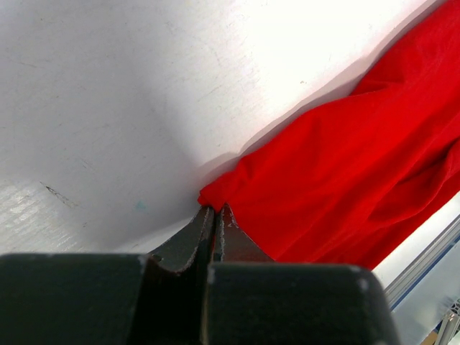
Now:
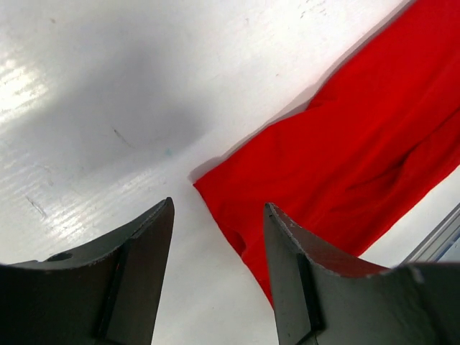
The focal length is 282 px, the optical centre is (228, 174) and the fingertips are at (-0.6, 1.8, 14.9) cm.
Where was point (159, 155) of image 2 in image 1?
[126, 211]
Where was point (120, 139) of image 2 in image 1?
[58, 197]
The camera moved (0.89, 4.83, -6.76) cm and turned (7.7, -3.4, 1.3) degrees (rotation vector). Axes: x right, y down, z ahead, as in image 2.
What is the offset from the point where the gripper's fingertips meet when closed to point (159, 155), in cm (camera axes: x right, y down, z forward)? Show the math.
In image 1: (126, 211)
Lens distortion: small
Corrected for the turn = (126, 211) rotated by (-7.7, 3.4, -1.3) degrees = (143, 252)
Parallax in y = 252 - 155 = 97 px
Pixels from centre = 252 - 174 = 78 px
Depth = (focal length * move down - pixels from centre * move ahead) / parallax = (282 * 4.83 - 78 * (-6.76)) / 97 = (1362.06 - (-527.28)) / 97 = 1889.34 / 97 = 19.5 cm
Right of the camera = (x - centre x) * depth / focal length = (159 - 228) * 19.5 / 282 = -4.8 cm
Down from the camera = (y - centre y) * depth / focal length = (155 - 174) * 19.5 / 282 = -1.3 cm
From the fingertips = (right, down, depth) - fingertips = (-4.8, -1.3, 19.5) - (-0.6, 1.8, 14.9) = (-4.2, -3.1, 4.6) cm
Between the fingers? no
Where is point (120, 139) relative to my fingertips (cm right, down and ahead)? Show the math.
In image 1: (58, 197)
Lens distortion: small
Corrected for the turn = (58, 197) rotated by (-7.7, 3.4, -1.3) degrees = (78, 238)
Parallax in y = 238 - 139 = 99 px
Pixels from centre = 238 - 174 = 64 px
Depth = (focal length * move down - pixels from centre * move ahead) / parallax = (282 * 4.83 - 64 * (-6.76)) / 99 = (1362.06 - (-432.64)) / 99 = 1794.7 / 99 = 18.1 cm
Right of the camera = (x - centre x) * depth / focal length = (120 - 228) * 18.1 / 282 = -6.9 cm
Down from the camera = (y - centre y) * depth / focal length = (139 - 174) * 18.1 / 282 = -2.2 cm
From the fingertips = (right, down, depth) - fingertips = (-6.9, -2.2, 18.1) - (-0.6, 1.8, 14.9) = (-6.3, -4.0, 3.2) cm
Between the fingers? no
